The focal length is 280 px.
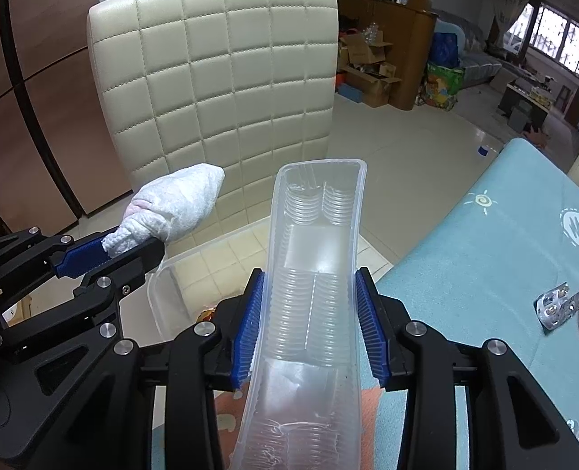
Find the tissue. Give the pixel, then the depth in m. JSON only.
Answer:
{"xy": [176, 202], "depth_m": 0.141}

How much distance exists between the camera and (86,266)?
0.122m

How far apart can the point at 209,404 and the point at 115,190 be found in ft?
4.878

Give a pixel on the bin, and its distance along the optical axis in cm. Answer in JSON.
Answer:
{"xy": [167, 278], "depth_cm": 39.9}

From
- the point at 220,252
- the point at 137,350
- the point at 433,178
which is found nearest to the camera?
the point at 137,350

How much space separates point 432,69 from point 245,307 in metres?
2.550

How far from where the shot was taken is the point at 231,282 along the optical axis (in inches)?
21.07

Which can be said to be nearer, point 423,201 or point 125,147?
point 125,147

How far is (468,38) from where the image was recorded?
2798mm

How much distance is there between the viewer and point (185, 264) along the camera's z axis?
21.61 inches

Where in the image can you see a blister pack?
[555,309]

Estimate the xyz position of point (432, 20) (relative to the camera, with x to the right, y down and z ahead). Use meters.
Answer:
(0.994, -1.512, 1.324)

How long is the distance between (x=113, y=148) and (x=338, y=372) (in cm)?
136.7

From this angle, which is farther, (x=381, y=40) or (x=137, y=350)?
(x=381, y=40)

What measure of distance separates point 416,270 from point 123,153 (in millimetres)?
383

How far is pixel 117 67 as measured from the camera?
244 mm

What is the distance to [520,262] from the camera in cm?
20.8

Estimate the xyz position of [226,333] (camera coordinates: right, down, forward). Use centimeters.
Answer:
(-2.0, 3.1, 8.1)

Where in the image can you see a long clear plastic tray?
(311,291)

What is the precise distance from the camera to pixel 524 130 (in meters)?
1.946

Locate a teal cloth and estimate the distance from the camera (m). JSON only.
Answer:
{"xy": [490, 238], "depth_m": 0.228}

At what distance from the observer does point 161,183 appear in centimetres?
14.9
